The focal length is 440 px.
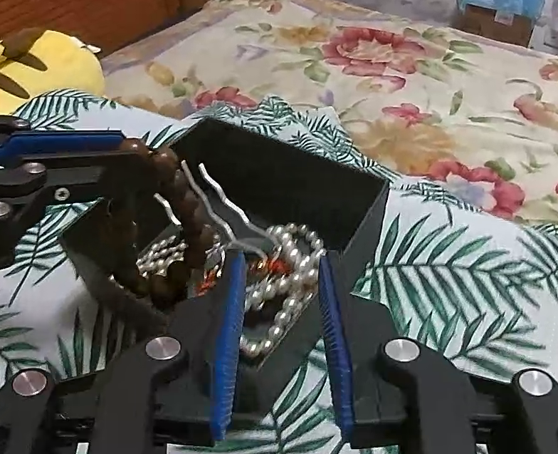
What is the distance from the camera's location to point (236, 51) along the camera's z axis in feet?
3.42

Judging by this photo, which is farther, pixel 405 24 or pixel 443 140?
pixel 405 24

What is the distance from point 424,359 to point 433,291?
0.17 metres

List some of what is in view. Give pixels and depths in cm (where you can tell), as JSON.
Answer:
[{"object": "pearls", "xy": [284, 290], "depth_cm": 22.3}, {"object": "brown wooden bead bracelet", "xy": [170, 219]}, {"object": "palm-print cloth", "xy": [497, 283], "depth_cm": 24.3}]

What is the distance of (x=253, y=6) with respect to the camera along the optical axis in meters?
1.22

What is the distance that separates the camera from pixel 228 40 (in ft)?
3.52

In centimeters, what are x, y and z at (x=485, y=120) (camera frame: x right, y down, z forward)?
(44.5, -21.7, 85.0)

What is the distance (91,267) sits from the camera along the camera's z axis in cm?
19.9

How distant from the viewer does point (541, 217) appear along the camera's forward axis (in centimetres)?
63.1

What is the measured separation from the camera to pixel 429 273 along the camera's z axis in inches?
9.96

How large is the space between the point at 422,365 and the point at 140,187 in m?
0.13

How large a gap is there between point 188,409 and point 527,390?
6.1 centimetres

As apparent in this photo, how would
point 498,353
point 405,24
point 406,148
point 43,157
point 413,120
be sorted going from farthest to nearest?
point 405,24 → point 413,120 → point 406,148 → point 498,353 → point 43,157

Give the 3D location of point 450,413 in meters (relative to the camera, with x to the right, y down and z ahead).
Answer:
(0.029, 0.033, 0.067)

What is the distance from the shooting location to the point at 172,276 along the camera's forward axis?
0.23 metres

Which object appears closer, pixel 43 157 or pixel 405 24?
pixel 43 157

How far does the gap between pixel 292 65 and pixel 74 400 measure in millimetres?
1041

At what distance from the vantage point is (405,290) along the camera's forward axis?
24.7cm
